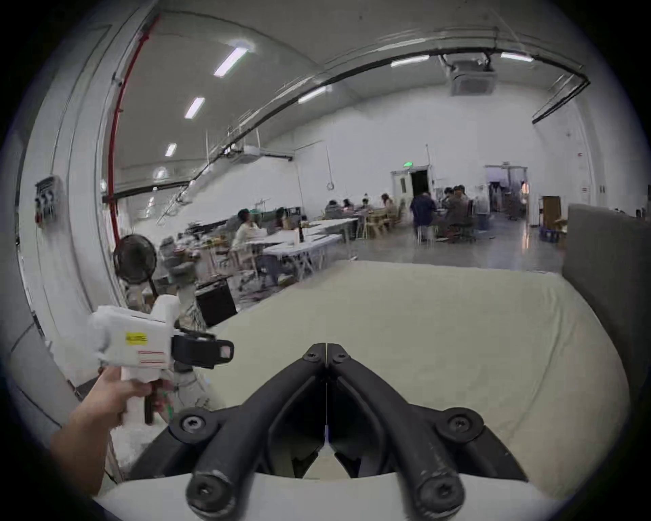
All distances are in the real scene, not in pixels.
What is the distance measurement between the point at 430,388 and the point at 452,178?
7.08 m

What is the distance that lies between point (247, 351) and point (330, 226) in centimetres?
210.9

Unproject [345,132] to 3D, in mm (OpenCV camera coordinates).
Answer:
(846, -5399, 6919)

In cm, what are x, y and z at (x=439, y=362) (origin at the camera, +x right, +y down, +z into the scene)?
(37.8, 33.4, 50.7)

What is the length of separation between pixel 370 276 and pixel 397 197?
6.36 m

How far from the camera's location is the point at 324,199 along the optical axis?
28.116 ft

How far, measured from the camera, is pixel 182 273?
11.403ft

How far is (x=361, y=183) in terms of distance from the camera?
24.042ft

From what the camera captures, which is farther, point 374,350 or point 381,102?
point 381,102

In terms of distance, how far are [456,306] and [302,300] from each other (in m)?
0.86

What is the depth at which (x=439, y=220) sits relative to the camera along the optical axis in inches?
140.32

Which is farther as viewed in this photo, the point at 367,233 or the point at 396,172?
the point at 396,172

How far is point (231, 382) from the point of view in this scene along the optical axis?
54.9cm

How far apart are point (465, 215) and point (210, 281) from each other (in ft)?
15.42

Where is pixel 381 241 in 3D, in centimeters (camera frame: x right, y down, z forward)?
(141.3, -48.3, 474.0)

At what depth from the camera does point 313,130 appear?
7.72 metres

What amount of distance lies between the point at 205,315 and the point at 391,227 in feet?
17.89

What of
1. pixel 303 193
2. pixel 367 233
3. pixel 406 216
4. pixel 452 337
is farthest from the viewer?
pixel 303 193

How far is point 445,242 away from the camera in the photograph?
3917mm

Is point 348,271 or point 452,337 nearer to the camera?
point 452,337

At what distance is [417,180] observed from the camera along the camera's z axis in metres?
6.05

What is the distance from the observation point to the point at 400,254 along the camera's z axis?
3542 millimetres

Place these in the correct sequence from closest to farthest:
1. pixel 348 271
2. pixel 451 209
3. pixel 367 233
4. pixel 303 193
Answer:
pixel 348 271, pixel 451 209, pixel 367 233, pixel 303 193
